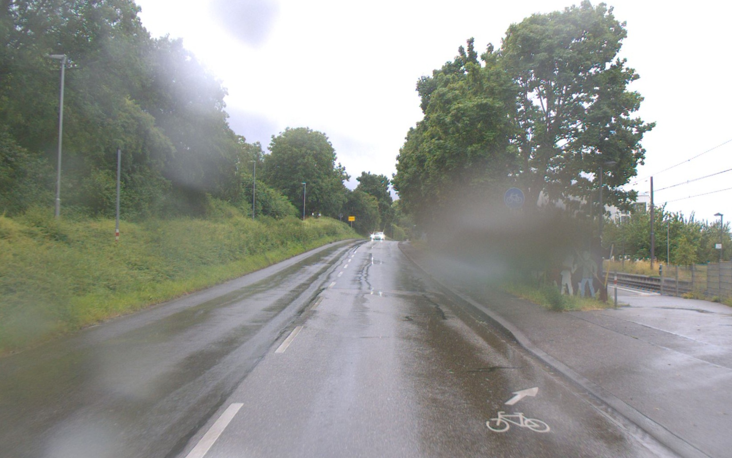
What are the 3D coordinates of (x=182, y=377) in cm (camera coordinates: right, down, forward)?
(-204, 158, 808)

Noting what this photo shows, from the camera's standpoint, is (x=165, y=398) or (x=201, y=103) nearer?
(x=165, y=398)

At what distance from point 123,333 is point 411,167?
4472cm

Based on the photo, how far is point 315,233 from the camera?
6875 cm

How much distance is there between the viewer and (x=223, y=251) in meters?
28.5

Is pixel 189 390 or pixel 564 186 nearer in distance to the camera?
pixel 189 390

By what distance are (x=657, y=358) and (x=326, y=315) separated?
7.14 metres

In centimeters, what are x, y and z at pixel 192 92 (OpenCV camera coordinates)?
(-1121, -841, 4704)

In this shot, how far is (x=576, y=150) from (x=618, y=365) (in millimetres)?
17090

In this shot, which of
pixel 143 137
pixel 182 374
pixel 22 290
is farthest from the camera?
pixel 143 137

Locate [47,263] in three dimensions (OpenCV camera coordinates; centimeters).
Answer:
(-632, 65, 1449)

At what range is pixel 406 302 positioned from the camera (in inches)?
706

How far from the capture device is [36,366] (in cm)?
888

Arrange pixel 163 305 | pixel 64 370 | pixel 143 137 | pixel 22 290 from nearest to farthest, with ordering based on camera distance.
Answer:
pixel 64 370 → pixel 22 290 → pixel 163 305 → pixel 143 137

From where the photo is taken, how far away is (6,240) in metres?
16.0

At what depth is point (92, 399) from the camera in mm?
6941

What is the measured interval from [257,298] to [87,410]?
11.6 m

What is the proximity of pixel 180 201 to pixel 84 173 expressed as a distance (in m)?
13.5

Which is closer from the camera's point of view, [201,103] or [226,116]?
[201,103]

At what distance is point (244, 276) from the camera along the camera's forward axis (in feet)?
86.1

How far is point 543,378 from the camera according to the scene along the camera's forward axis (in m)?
8.23

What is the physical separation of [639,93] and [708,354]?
63.9ft

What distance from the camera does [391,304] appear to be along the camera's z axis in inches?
694
